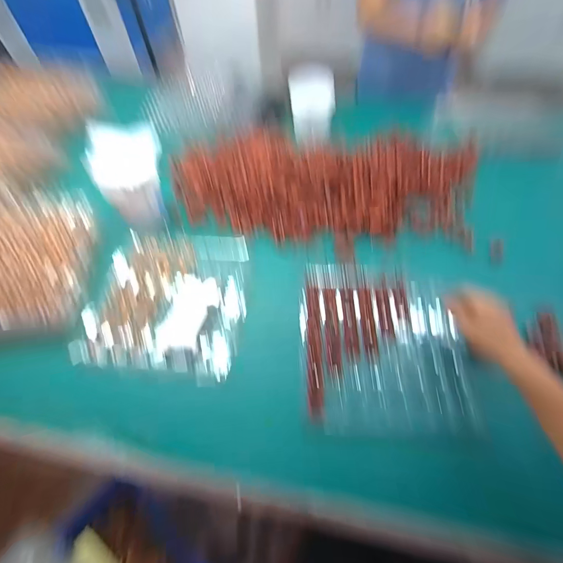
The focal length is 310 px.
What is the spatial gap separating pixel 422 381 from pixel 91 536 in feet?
2.09

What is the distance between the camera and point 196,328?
0.56 meters

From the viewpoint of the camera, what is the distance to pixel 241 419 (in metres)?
0.53

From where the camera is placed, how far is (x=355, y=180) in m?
0.71

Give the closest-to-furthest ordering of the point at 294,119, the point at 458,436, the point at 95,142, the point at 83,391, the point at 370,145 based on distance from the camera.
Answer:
the point at 458,436
the point at 83,391
the point at 95,142
the point at 370,145
the point at 294,119

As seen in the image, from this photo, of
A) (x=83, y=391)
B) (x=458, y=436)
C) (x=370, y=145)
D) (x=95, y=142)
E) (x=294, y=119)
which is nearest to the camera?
(x=458, y=436)

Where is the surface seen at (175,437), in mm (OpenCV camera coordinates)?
(-172, 252, 493)

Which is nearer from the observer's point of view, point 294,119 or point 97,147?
point 97,147

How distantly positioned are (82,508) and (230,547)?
0.56m

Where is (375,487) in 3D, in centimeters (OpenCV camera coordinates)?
(14.6, 31.9, 47.3)

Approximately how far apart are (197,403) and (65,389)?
0.805ft

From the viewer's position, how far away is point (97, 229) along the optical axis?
2.271 ft

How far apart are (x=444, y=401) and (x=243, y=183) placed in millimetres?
607

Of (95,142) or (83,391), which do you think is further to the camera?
(95,142)

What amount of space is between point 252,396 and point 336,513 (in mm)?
221

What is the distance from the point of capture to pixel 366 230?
0.68 m

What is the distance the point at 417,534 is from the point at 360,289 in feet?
1.25

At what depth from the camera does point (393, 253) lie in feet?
2.09

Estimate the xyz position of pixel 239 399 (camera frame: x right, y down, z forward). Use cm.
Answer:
(-7.5, 20.7, 53.6)

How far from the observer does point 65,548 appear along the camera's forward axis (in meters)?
0.49

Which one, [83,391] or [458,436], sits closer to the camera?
[458,436]

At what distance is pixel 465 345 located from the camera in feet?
1.69

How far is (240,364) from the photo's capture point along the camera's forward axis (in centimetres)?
54.9
